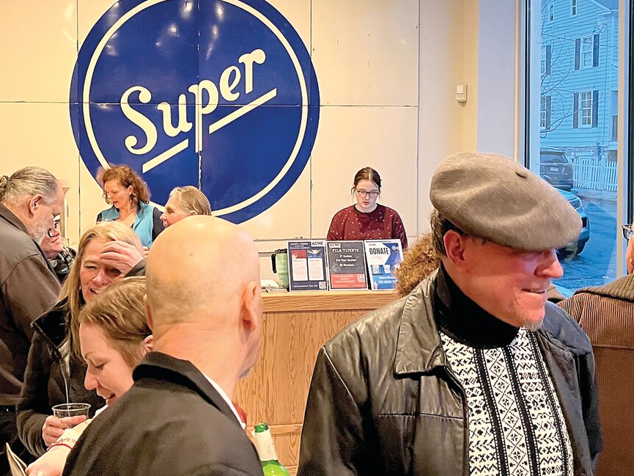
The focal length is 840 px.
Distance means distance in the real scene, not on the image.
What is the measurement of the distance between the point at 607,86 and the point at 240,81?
291cm

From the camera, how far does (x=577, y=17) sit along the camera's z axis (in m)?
6.88

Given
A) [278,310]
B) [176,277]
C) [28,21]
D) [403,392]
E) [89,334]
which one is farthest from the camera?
[28,21]

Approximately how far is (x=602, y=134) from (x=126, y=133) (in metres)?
3.77

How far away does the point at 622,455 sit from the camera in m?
2.38

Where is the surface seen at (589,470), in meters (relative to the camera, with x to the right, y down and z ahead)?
(0.50, 0.42, 1.60)

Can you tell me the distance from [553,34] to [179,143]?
3.30m

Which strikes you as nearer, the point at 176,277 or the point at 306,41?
the point at 176,277

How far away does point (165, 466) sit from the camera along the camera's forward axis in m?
1.04

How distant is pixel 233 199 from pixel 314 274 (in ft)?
8.36

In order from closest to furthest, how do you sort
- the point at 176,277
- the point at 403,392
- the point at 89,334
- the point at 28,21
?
the point at 176,277 → the point at 403,392 → the point at 89,334 → the point at 28,21

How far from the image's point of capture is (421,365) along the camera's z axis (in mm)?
1516

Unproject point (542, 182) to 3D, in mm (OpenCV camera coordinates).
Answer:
(406, -101, 1548)

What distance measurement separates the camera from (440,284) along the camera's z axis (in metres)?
1.61

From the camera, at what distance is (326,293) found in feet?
15.0

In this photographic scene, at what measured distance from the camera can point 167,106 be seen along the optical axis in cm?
684

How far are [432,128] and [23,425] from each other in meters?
5.74

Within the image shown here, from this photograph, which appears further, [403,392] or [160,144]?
[160,144]

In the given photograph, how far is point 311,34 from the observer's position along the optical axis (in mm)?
7136

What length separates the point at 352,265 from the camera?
4.79 m

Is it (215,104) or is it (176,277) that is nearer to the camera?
(176,277)

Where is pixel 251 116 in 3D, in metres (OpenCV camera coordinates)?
(-0.56, -1.03, 7.04)

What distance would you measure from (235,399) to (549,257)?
10.3 feet
